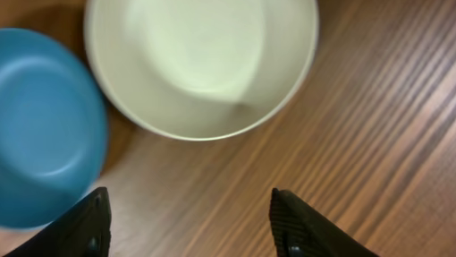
How far must the jaws travel forward to reach the level of the blue bowl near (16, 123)? Measure in centimetres.
Answer: 21.6 cm
Lateral offset direction of the blue bowl relative to the TCP: left or right?
Answer: Left
